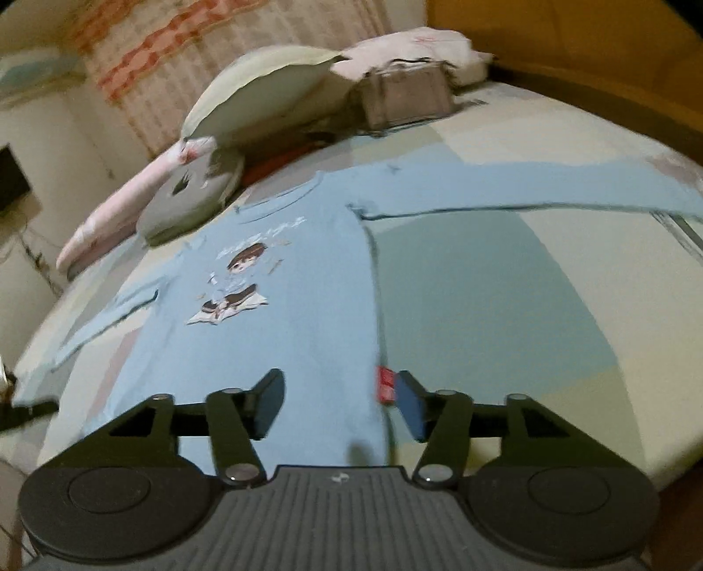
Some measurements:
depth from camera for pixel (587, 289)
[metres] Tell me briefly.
In this image, the depth of pixel (587, 289) is roughly 0.190 m.
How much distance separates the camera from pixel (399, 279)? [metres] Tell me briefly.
The distance from the camera to pixel (399, 279) is 0.289 m.
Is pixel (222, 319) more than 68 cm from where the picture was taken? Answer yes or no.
no
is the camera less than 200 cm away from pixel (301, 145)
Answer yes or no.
yes
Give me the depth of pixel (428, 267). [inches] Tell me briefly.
From where the picture was taken, pixel (428, 267) is about 11.2 in away.
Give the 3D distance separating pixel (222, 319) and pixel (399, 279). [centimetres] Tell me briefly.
The distance from pixel (222, 319) to pixel (399, 279) is 20.3 cm.
